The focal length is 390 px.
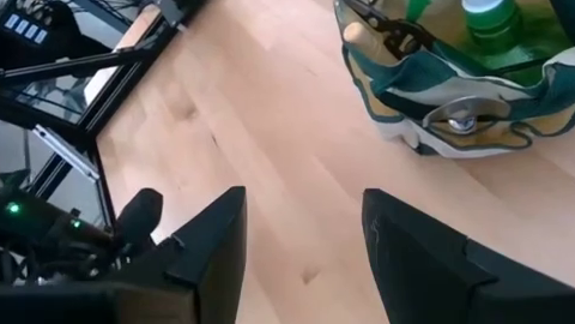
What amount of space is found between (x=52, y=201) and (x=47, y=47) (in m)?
1.412

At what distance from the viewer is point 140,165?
65.4 centimetres

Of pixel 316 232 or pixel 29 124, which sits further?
pixel 29 124

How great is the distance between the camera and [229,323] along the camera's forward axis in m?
0.085

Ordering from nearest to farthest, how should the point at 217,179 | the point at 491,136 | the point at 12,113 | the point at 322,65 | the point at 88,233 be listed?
the point at 491,136, the point at 88,233, the point at 322,65, the point at 217,179, the point at 12,113

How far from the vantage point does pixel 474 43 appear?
28.0 centimetres

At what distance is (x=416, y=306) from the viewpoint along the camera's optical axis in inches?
3.13

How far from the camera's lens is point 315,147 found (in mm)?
449

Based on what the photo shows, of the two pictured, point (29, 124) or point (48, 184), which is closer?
point (29, 124)

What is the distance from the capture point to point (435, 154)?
1.200 feet

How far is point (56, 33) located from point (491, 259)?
2227 mm

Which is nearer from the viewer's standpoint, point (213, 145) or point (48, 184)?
point (213, 145)

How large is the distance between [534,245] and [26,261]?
453 millimetres

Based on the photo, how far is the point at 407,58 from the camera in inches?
9.59

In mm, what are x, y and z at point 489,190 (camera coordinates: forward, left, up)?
(331, -168, -23)

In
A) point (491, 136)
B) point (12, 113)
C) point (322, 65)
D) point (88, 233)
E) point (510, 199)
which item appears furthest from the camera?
point (12, 113)

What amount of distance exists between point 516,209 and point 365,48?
178 millimetres

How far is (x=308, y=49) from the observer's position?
0.506 meters

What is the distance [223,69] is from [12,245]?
364mm

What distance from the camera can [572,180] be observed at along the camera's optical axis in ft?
0.985

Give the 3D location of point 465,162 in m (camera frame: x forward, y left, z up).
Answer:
(0.348, -0.157, 0.000)

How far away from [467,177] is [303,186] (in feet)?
0.560

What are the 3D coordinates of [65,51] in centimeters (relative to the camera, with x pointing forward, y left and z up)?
(191.2, 114.3, 56.9)
